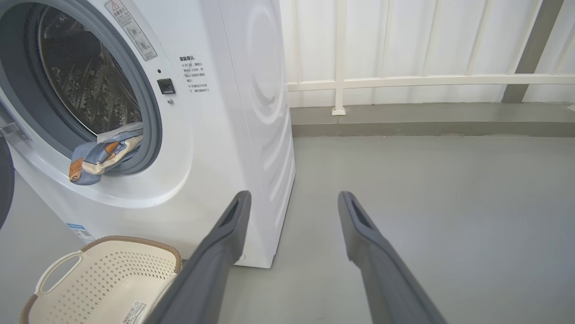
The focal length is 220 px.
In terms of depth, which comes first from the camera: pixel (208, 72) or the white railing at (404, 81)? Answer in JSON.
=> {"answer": "pixel (208, 72)"}
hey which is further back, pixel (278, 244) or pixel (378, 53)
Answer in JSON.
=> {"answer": "pixel (378, 53)"}
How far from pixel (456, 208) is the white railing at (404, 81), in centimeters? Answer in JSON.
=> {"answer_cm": 64.4}
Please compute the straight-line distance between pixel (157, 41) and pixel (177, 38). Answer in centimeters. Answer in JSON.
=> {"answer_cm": 4.5}
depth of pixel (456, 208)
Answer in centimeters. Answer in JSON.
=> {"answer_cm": 64.1}
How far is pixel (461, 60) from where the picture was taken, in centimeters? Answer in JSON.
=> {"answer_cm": 97.3}
